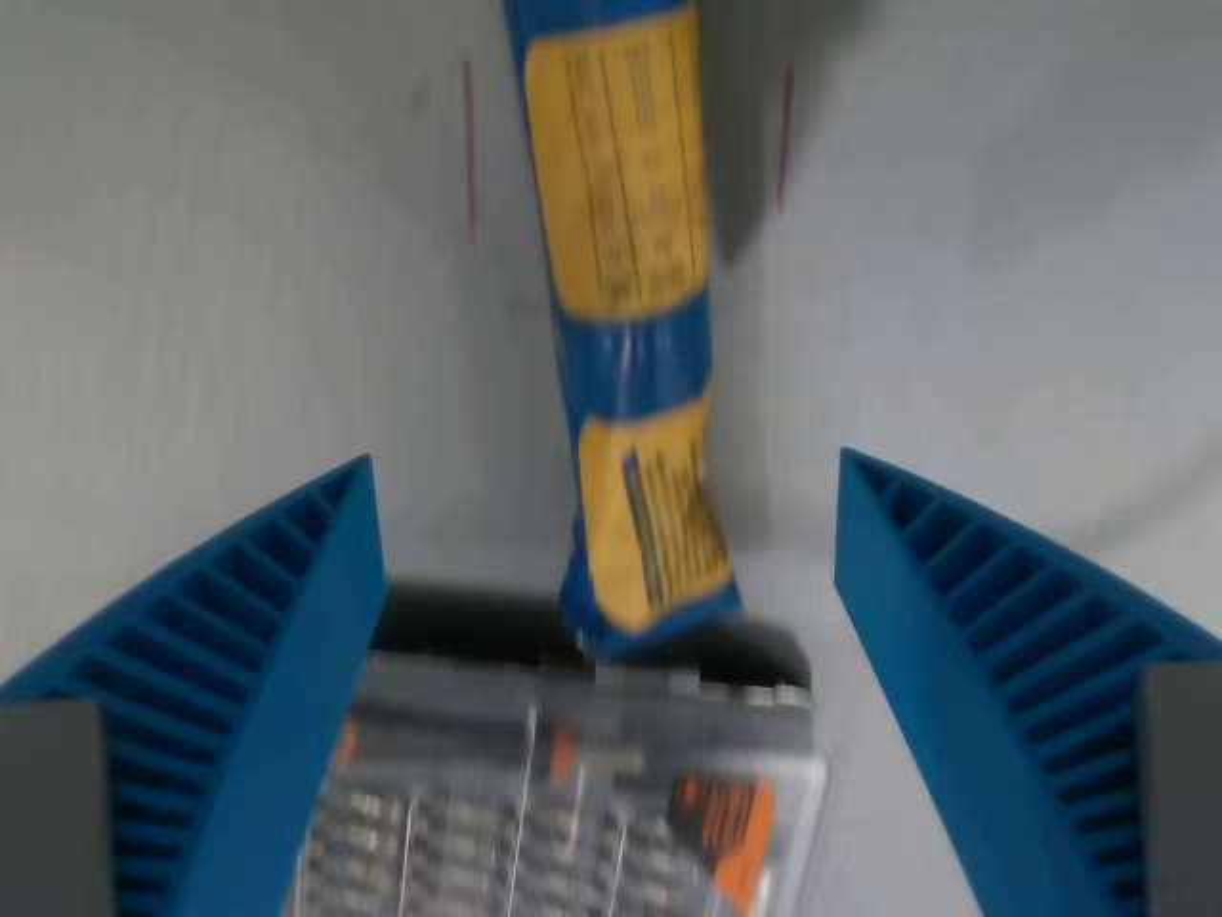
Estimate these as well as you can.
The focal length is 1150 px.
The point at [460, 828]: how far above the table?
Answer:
Approx. 2.0 centimeters.
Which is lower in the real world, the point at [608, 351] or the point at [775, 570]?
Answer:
The point at [775, 570].
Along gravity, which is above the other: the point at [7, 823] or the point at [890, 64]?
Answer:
The point at [7, 823].
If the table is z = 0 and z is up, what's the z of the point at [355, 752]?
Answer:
Approx. 2.0 centimeters.
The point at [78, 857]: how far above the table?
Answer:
Approx. 17.5 centimeters.
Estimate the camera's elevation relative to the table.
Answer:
Approx. 24.3 centimeters.
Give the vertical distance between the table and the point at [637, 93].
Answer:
Approx. 3.6 centimeters.
